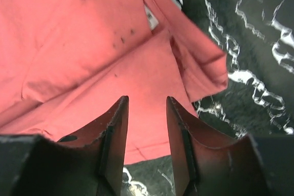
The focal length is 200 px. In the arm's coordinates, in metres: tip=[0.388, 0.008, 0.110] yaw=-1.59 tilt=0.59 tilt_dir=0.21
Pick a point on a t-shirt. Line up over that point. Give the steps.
T-shirt: pixel (80, 27)
Spot straight below the gripper: (158, 72)
Offset right in the image ~ -0.093 m
Offset up in the image ~ 0.048 m
Image right, in the arm's axes = (cos(yaw), sin(yaw)) = (cos(-1.59), sin(-1.59)) = (-0.019, -1.000)
Image up, in the arm's axes = (-sin(yaw), cos(yaw)) = (1.000, -0.019)
Move = offset right * image right + offset up * image up = -0.093 * (-0.019, -1.000) + 0.048 * (1.000, -0.019) = (0.050, 0.092) m
New position = tip + move = (0.388, 0.008) + (0.050, 0.092) = (0.438, 0.100) m
Length of the move = sqrt(0.050**2 + 0.092**2) = 0.105 m
Already lined up (within 0.02 m)? 0.105 >= 0.02, so no
